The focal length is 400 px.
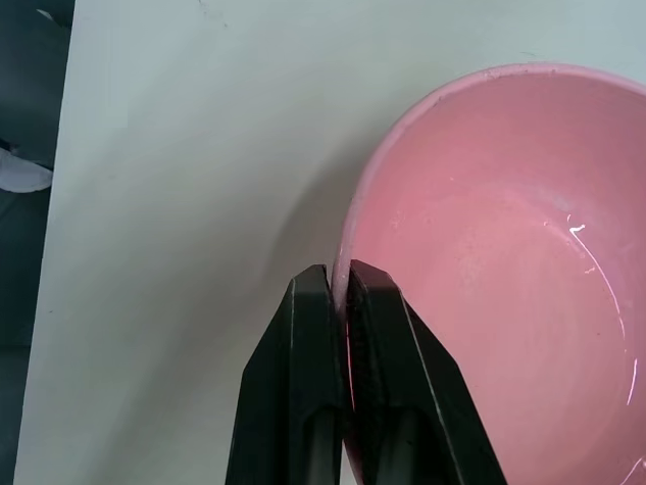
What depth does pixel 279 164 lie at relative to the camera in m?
0.15

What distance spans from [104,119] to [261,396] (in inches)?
5.07

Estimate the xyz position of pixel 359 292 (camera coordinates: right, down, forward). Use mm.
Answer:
(7, 9, 77)

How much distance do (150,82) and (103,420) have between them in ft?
0.39

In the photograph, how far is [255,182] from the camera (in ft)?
0.49

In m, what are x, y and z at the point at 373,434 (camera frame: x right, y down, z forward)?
(0.008, 0.031, 0.065)

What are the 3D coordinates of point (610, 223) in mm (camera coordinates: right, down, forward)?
(100, -7, 140)

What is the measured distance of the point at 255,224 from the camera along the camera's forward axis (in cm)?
14.8

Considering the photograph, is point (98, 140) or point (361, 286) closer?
point (361, 286)

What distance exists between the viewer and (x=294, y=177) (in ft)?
0.50

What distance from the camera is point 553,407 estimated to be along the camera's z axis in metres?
0.14

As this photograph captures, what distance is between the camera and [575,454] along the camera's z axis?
0.455ft

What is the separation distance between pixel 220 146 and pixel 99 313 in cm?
7.3

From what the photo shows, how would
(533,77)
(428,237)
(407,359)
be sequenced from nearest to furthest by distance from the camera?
(407,359), (533,77), (428,237)

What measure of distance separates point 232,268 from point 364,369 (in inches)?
3.33

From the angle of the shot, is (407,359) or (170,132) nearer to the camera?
(407,359)

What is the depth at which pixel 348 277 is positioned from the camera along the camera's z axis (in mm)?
82

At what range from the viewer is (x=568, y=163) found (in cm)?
13.2

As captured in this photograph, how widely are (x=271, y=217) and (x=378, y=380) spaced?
9.5 centimetres

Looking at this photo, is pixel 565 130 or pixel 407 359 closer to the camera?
pixel 407 359

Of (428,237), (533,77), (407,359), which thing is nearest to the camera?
(407,359)

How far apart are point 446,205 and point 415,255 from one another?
0.02m

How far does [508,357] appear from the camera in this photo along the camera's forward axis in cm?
13.5
